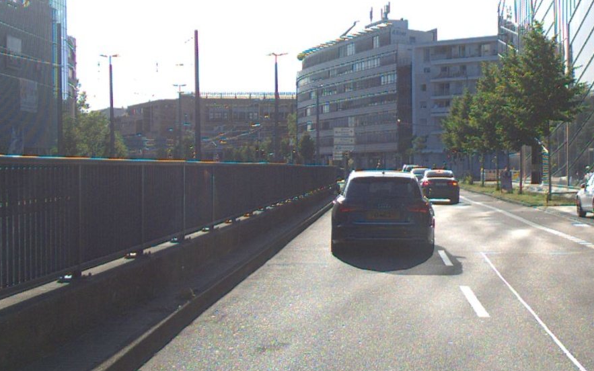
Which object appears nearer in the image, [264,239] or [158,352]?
[158,352]

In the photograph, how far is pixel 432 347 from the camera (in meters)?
8.99

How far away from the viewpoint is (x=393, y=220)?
1798cm

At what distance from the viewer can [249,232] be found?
1963 centimetres

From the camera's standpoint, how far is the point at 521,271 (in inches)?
606

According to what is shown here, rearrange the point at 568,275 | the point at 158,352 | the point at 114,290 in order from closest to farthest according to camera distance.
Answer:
the point at 158,352, the point at 114,290, the point at 568,275

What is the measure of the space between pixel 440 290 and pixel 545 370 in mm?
5150

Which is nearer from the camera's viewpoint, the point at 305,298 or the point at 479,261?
the point at 305,298

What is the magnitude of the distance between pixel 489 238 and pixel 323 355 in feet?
44.9

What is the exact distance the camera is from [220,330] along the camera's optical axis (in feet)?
32.9

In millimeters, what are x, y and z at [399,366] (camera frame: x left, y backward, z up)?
(-777, -8155, -1297)

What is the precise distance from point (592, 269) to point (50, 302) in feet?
32.5

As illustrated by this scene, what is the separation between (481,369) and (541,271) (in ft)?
25.1

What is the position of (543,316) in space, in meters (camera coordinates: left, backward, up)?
(-2.48, -10.81, -1.27)

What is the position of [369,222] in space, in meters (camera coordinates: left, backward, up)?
(-1.21, -18.08, -0.59)

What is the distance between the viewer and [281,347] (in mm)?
9067

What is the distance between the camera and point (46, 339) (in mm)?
7982

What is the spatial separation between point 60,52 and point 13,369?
61.1m

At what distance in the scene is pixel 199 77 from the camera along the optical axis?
6598 cm

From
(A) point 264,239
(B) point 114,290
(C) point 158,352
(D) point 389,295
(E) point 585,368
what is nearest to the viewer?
(E) point 585,368

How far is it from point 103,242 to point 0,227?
2746mm

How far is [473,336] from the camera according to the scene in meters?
9.63

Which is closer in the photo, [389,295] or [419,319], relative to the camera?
[419,319]
